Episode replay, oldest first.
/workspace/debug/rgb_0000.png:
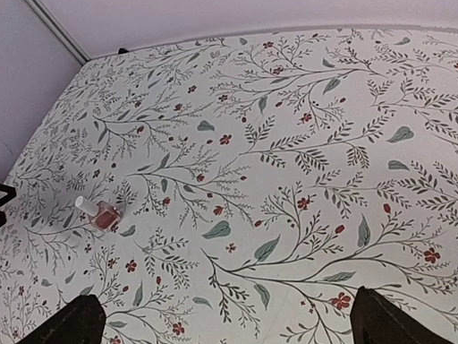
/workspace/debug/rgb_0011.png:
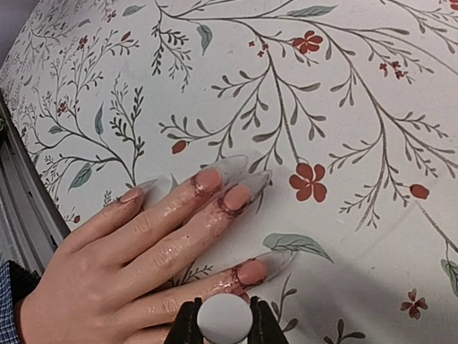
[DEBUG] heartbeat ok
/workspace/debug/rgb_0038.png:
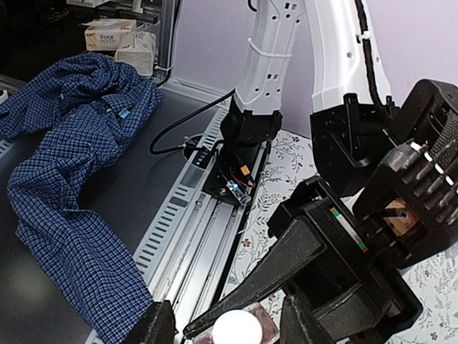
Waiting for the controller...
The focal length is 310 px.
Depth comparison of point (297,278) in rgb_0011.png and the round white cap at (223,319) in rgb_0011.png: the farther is point (297,278) in rgb_0011.png.
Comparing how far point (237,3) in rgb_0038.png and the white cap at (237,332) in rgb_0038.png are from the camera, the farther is point (237,3) in rgb_0038.png.
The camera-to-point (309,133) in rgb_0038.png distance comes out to 736 mm.
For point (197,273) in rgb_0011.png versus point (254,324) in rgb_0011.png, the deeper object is point (197,273) in rgb_0011.png.
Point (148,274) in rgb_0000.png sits 333 mm from the camera.
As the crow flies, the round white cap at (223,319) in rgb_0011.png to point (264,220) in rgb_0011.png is 62 mm.
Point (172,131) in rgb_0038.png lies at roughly 608 mm from the camera.
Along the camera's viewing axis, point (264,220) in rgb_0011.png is 137 mm out.
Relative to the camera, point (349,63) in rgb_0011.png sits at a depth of 132 mm.
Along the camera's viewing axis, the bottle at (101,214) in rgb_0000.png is 379 mm out.
